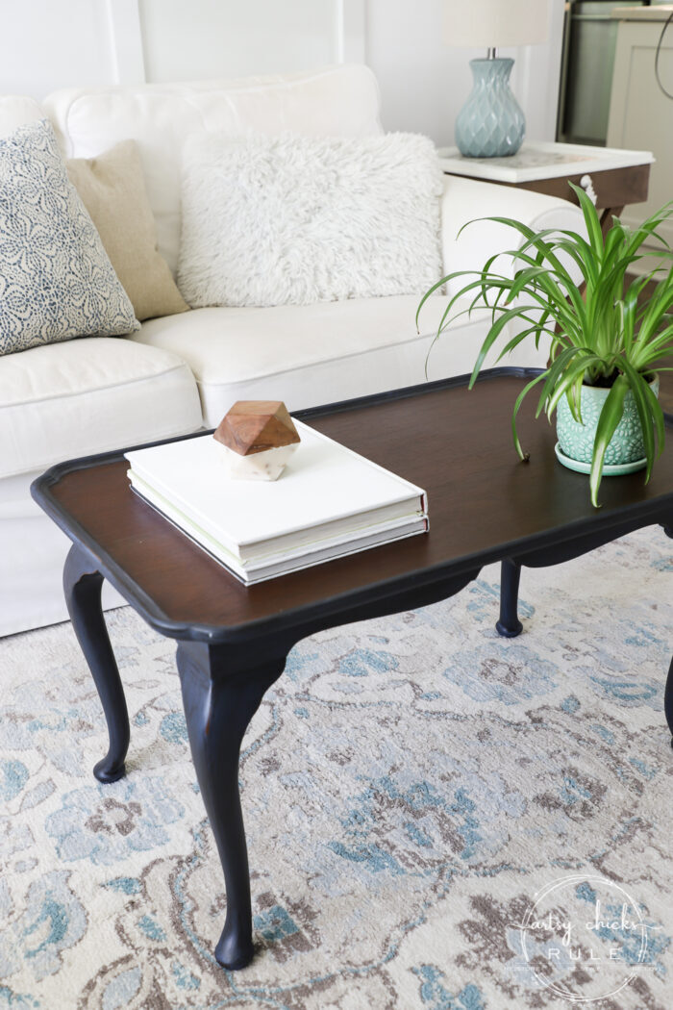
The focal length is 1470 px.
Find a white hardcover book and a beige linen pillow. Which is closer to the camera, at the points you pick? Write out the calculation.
White hardcover book: pixel (282, 504), depth ≈ 189.6 cm
Beige linen pillow: pixel (127, 227), depth ≈ 279.4 cm
Depths: 189.6 < 279.4
Closer to the camera: white hardcover book
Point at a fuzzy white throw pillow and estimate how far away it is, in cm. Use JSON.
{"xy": [309, 218], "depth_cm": 288.2}
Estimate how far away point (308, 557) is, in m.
1.87
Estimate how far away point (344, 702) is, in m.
2.32
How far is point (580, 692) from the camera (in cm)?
232.2
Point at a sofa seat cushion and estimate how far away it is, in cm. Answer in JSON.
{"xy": [317, 349], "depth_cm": 261.4}
